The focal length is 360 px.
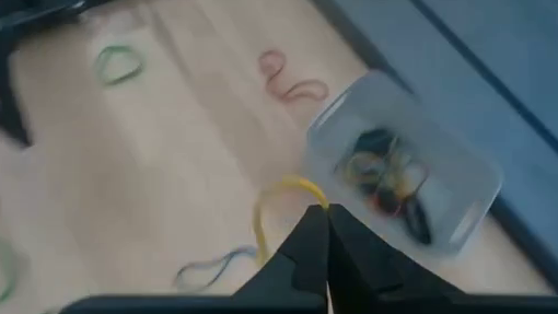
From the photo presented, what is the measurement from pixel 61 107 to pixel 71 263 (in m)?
0.184

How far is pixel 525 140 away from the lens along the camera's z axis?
150.4 centimetres

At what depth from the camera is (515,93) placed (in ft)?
5.344

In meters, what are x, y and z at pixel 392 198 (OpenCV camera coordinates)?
(0.140, 0.051, 0.436)

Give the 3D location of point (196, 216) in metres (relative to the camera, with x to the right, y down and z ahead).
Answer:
(-0.091, 0.065, 0.392)

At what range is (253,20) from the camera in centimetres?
52.8

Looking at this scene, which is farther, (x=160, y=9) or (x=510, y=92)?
(x=510, y=92)

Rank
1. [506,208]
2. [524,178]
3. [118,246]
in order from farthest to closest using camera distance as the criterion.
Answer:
[524,178], [506,208], [118,246]

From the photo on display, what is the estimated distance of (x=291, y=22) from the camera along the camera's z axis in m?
0.540

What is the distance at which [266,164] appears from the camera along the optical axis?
0.434 m

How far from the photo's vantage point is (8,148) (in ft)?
1.272

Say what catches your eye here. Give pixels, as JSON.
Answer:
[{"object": "yellow rubber band", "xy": [274, 204]}]

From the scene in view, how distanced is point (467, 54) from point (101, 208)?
1806 millimetres

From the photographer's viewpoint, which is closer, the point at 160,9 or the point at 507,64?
the point at 160,9

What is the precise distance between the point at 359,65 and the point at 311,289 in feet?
1.667

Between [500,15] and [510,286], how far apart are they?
1.892 meters

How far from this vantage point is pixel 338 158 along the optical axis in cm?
45.1

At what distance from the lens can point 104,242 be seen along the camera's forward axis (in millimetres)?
364
